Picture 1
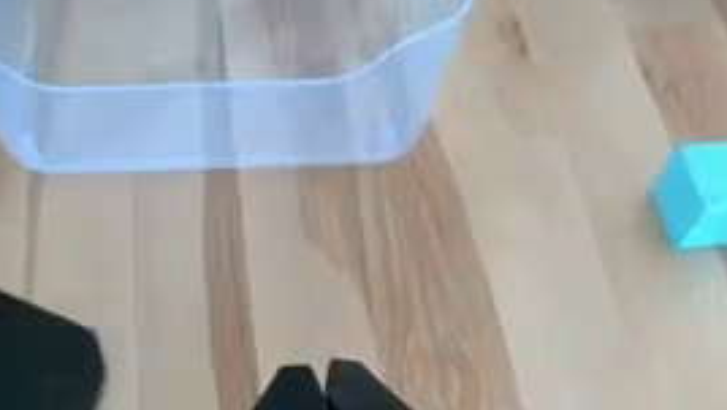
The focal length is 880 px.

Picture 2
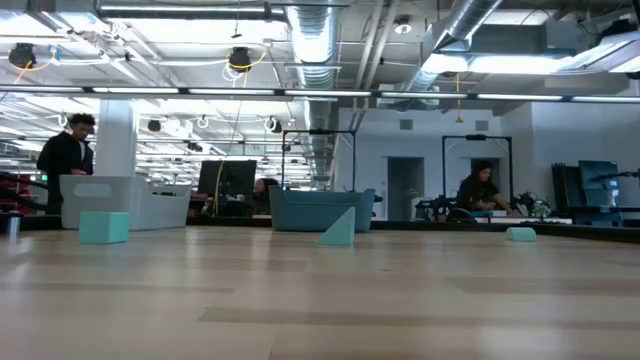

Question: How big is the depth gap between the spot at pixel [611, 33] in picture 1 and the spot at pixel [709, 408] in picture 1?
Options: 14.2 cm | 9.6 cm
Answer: 9.6 cm

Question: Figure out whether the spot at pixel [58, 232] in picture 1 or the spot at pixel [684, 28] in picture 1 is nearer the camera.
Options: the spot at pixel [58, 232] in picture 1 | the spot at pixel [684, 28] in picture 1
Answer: the spot at pixel [58, 232] in picture 1

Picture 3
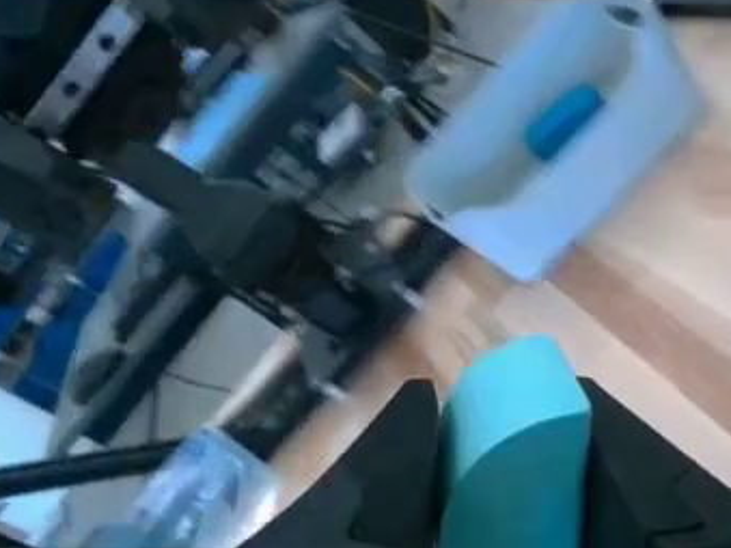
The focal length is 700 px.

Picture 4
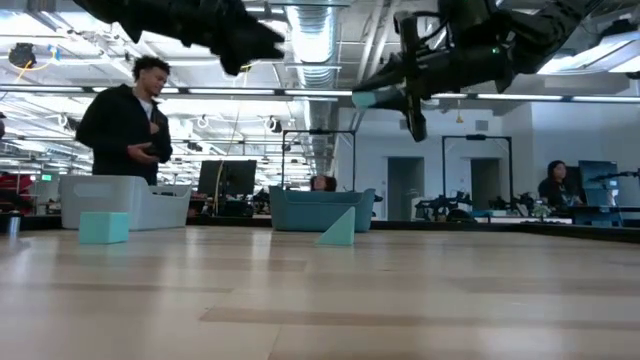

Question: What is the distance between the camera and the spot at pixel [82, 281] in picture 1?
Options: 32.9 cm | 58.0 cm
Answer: 32.9 cm

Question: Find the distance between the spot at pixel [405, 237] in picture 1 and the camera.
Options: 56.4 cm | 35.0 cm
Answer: 35.0 cm

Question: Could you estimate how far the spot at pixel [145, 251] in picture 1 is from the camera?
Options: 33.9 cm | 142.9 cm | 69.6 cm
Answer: 33.9 cm

